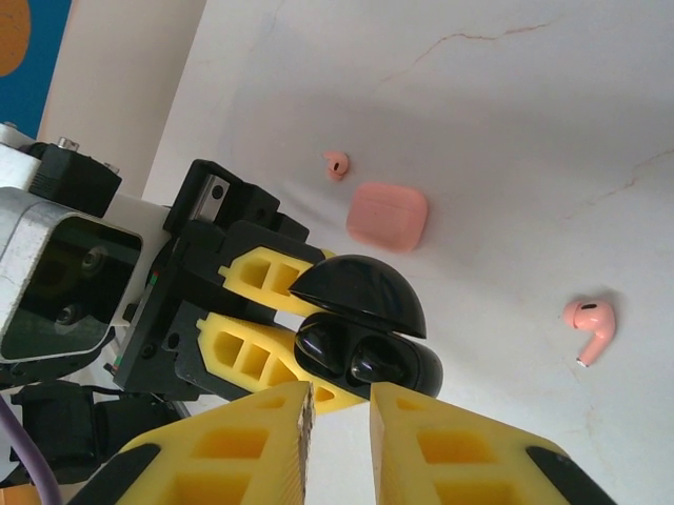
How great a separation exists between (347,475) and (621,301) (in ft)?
0.689

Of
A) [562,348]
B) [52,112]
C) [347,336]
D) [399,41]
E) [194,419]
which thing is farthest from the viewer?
[52,112]

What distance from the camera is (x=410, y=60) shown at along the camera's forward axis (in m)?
0.303

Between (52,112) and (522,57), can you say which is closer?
(522,57)

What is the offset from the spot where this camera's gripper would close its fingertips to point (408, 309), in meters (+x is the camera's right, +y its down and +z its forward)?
(0.019, -0.018, 0.021)

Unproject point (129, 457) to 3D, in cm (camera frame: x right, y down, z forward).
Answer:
(-3.0, 3.0, 6.0)

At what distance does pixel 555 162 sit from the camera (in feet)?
0.740

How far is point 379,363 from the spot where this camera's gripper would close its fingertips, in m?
0.027

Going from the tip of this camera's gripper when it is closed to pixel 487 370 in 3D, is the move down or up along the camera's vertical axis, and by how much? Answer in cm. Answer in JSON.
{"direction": "down", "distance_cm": 3.5}

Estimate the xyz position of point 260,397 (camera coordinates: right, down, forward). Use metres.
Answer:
(-0.014, 0.029, 0.081)

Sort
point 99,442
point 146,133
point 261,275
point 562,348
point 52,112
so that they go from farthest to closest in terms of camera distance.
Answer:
1. point 146,133
2. point 52,112
3. point 99,442
4. point 562,348
5. point 261,275

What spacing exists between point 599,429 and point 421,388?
0.137 metres

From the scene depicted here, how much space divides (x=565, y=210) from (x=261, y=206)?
0.160 meters

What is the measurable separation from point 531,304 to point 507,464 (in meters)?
0.185

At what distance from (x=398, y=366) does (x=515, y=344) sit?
138 mm

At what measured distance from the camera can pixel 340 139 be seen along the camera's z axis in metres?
0.341

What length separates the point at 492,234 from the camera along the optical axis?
0.244 meters

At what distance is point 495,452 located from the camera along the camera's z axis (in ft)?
0.203

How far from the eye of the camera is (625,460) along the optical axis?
18.8cm

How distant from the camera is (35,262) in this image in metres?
0.112

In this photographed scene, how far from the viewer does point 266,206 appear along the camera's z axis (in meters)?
0.182

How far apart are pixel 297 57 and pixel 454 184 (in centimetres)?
22.4

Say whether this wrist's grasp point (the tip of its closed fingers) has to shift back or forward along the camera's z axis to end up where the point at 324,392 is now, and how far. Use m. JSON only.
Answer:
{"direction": "forward", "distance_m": 0.043}

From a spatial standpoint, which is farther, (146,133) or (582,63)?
(146,133)

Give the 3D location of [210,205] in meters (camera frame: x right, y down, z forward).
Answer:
(-0.049, -0.018, 0.165)

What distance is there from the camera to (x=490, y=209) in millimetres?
247

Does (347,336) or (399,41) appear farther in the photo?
(399,41)
